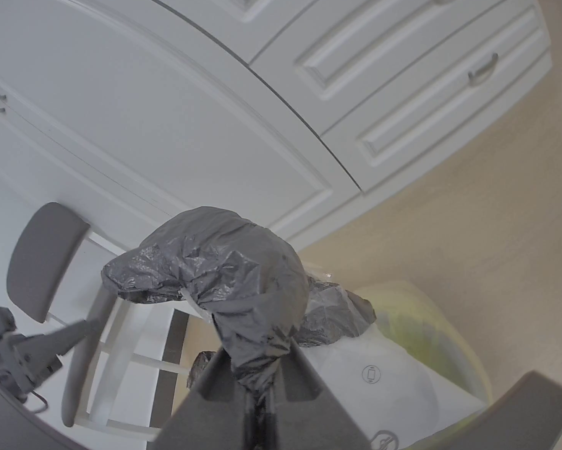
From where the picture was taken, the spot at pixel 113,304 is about 0.234 meters away.
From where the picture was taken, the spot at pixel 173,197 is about 0.441 meters away.
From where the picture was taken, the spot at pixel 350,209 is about 0.518 meters away.
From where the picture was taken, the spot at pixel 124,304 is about 0.261 meters away.
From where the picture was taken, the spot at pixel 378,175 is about 0.426 meters away.
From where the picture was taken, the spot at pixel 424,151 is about 0.395 meters away.
